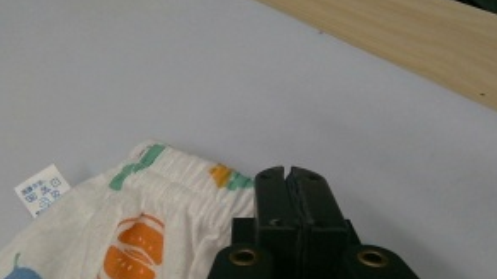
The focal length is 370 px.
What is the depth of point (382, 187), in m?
0.161
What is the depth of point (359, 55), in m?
0.209
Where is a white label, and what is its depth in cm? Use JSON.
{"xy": [45, 189], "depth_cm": 19.0}
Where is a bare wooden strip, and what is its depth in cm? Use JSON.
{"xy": [441, 36], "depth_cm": 23.9}
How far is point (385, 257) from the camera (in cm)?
7.1
